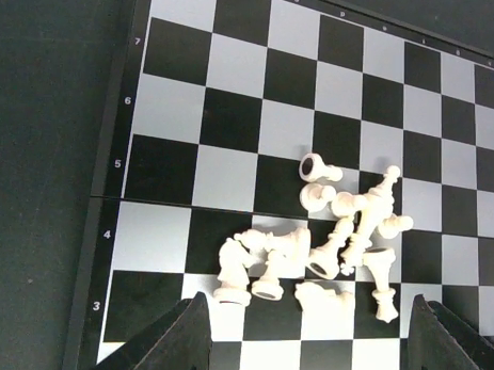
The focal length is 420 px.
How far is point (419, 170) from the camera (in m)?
0.27
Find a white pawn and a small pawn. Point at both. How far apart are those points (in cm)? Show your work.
White pawn: at (315, 195), depth ≈ 22.3 cm
Small pawn: at (394, 225), depth ≈ 24.3 cm
Difference across the image ≈ 5.0 cm
Depth difference = 24.3 − 22.3 = 2.0 cm
Distance = √(difference across the image² + depth difference²) = √(5.0² + 2.0²) = 5.4 cm
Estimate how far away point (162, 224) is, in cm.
20.0
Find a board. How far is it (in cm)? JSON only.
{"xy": [247, 73], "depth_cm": 23.1}
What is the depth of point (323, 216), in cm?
23.6
